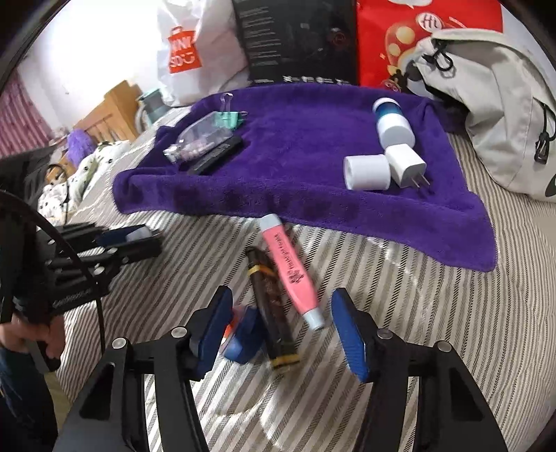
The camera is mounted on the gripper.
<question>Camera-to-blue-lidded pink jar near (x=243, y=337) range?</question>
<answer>Somewhere near 0.107 metres.</answer>
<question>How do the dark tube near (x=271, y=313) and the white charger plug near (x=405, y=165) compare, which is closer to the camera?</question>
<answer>The dark tube is closest.</answer>
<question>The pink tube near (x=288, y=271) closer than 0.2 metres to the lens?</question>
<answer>yep</answer>
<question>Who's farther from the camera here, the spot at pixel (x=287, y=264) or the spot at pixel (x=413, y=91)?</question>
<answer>The spot at pixel (x=413, y=91), it's more distant.</answer>
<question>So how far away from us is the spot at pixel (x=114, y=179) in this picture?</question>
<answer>Its depth is about 0.194 metres.</answer>
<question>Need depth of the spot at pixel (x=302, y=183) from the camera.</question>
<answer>I'd estimate 0.133 metres.</answer>
